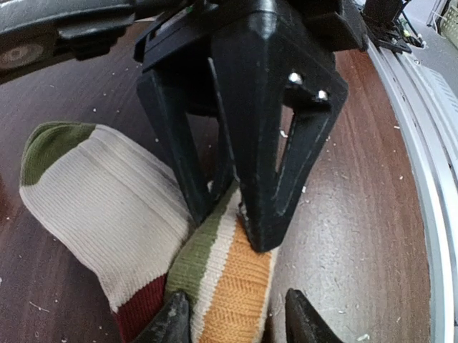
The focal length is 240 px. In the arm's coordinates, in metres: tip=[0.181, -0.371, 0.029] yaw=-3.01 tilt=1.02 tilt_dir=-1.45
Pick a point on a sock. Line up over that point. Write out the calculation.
Sock: at (225, 278)
Going straight down, the gripper lands at: (237, 301)
Error right in the picture ≈ -0.005 m
Error up in the picture ≈ 0.008 m
Picture right, in the arm's axes = (cos(yaw), sin(yaw)) = (cos(-3.01), sin(-3.01)) = (-0.991, -0.131)
Picture up, in the arm's axes = (-sin(yaw), cos(yaw)) = (0.131, -0.991)
Move = error right × picture right + error up × picture up = -0.005 × (-0.991, -0.131) + 0.008 × (0.131, -0.991) = (0.006, -0.007) m
New position = tip + move = (0.181, -0.371) + (0.006, -0.007) = (0.187, -0.378) m
Length of the move = √(0.006² + (-0.007)²) = 0.009 m
Lined up before the move (within 0.02 m)? 0.009 < 0.02, so yes
